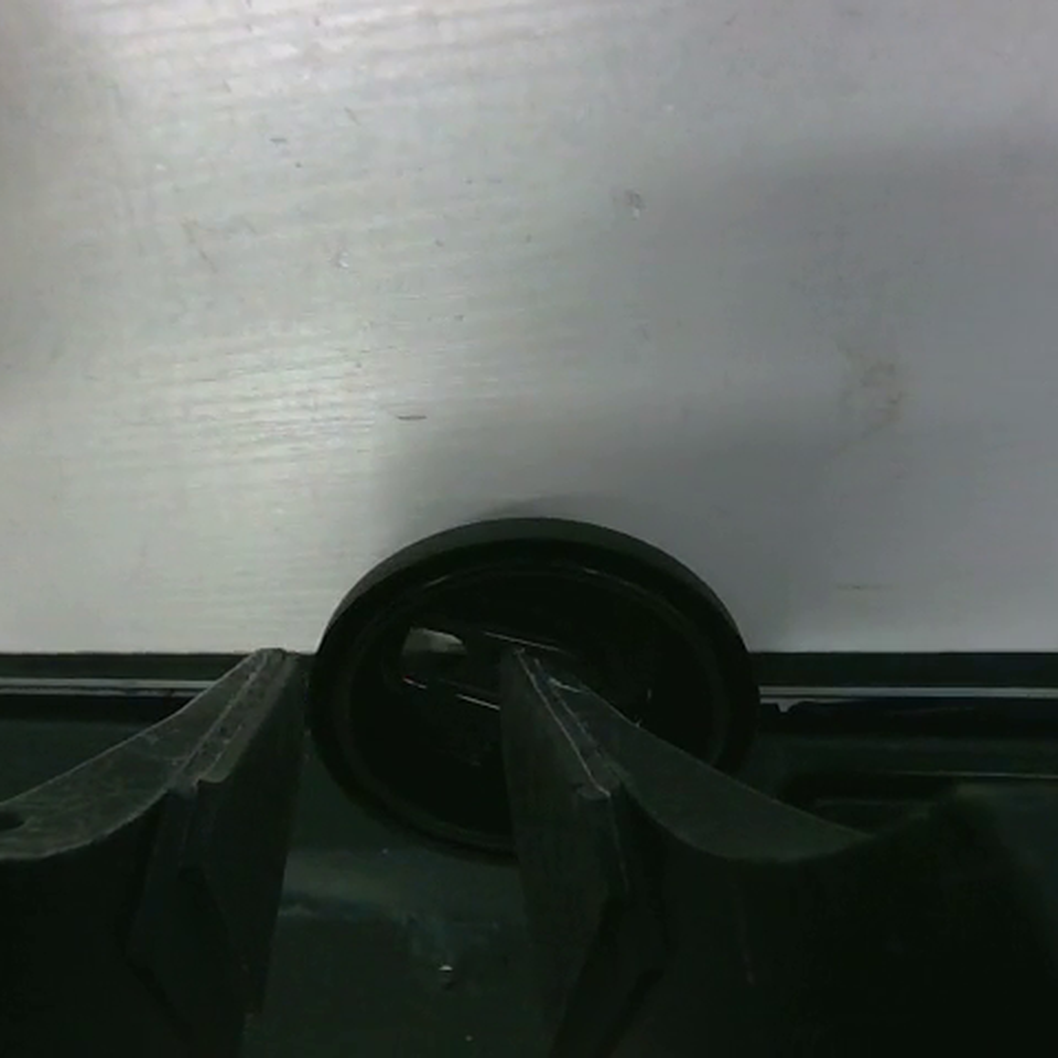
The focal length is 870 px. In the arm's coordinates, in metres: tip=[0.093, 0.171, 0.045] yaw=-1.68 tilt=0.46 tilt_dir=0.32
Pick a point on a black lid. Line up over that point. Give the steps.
Black lid: at (587, 602)
Spot straight below the gripper: (407, 588)
Gap right in the image ≈ 0.033 m
Gap up in the image ≈ -0.002 m
Image right, in the arm's axes = (cos(yaw), sin(yaw)) = (cos(-1.68), sin(-1.68)) = (-0.109, -0.994)
Image up, in the arm's axes = (-sin(yaw), cos(yaw)) = (0.994, -0.109)
Move = gap right × image right + gap up × image up = 0.033 × (-0.109, -0.994) + (-0.002) × (0.994, -0.109) = (-0.006, -0.033) m
New position = tip + move = (0.093, 0.171) + (-0.006, -0.033) = (0.087, 0.138) m
Length of the move = √((-0.006)² + (-0.033)²) = 0.034 m
Lined up before moving (within 0.02 m)? 0.034 ≥ 0.02, so no
